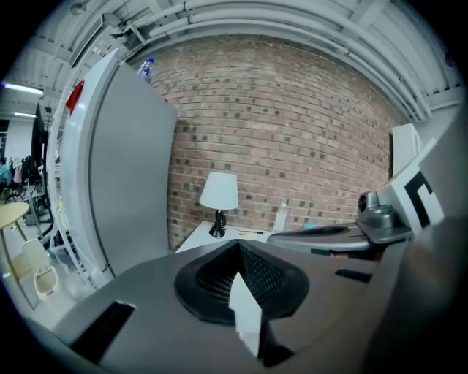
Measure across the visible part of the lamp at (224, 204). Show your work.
Real size ≈ 18.1 cm
Endpoints: (202, 204), (238, 204)
Apparent size = 238 − 202 = 36 px
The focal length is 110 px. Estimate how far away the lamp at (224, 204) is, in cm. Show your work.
Depth = focal length × real size / apparent size = 110 × 18.1 / 36 = 55.3 cm
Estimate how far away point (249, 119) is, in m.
0.665
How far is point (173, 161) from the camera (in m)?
0.743
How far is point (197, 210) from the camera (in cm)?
76.7
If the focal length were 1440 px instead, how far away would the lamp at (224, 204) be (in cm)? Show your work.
Depth = focal length × real size / apparent size = 1440 × 18.1 / 36 = 724.0 cm
